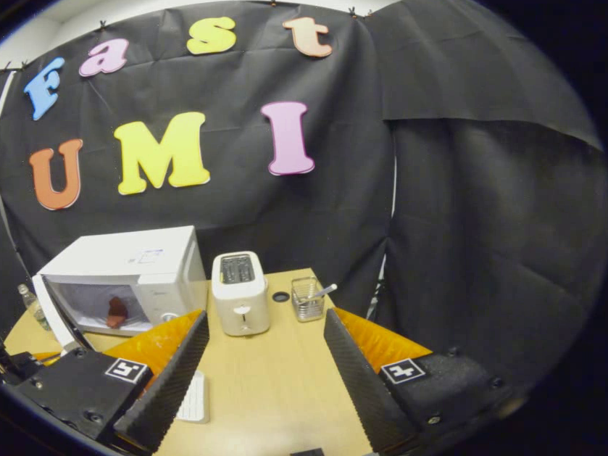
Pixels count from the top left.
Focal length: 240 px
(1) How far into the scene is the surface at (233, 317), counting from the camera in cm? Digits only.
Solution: 48.3
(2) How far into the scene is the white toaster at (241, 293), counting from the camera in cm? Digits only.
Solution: 47.8
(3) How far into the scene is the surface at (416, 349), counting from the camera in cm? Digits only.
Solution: 9.0
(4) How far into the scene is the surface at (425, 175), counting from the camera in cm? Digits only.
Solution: 79.2
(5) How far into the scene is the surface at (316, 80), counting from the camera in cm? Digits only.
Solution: 75.5
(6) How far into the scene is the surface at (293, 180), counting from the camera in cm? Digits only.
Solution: 85.9
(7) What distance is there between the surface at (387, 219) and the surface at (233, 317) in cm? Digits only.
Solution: 81.6
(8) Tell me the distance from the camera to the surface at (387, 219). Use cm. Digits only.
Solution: 102.7
